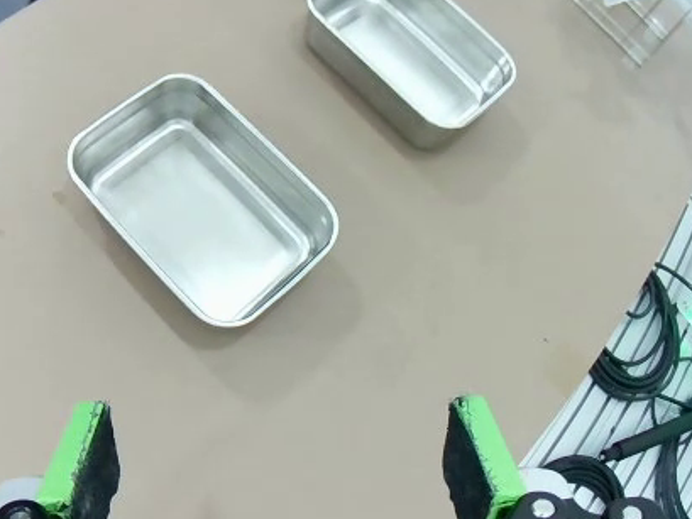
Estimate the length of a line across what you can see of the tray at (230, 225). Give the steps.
True span ≈ 18.9 cm
Edges: (114, 110), (291, 286)
Span in the image = √((291 - 114)² + (286 - 110)²) = 250 px
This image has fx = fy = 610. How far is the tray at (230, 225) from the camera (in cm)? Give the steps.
Distance = focal length · true span / span in the image = 610 · 18.9 / 250 = 46.1 cm
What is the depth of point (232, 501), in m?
0.408
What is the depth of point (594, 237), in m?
0.528
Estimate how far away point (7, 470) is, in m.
0.391
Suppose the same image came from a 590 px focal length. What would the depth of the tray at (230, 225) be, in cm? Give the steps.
Distance = focal length · true span / span in the image = 590 · 18.9 / 250 = 44.6 cm
